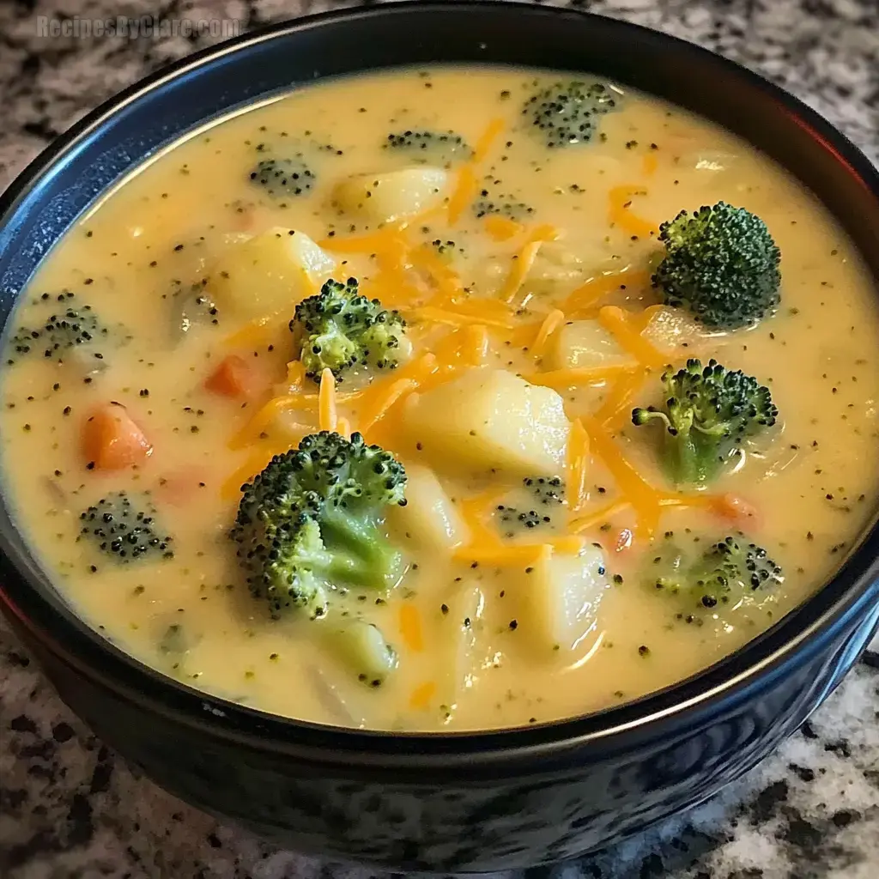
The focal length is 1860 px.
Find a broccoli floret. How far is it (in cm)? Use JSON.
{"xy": [318, 522], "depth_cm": 31.5}
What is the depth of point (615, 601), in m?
0.317
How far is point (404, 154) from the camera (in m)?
0.409
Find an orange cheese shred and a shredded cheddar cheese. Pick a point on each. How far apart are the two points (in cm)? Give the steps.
Orange cheese shred: pixel (626, 478), depth ≈ 33.4 cm
Shredded cheddar cheese: pixel (577, 466), depth ≈ 33.5 cm
Difference across the image ≈ 0.9 cm
Depth difference = 33.5 - 33.4 = 0.1 cm
Total distance = sqrt(difference across the image^2 + depth difference^2) = sqrt(0.9^2 + 0.1^2) = 0.9 cm
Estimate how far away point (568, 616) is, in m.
0.312
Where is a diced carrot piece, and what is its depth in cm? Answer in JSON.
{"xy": [113, 439], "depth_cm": 34.3}
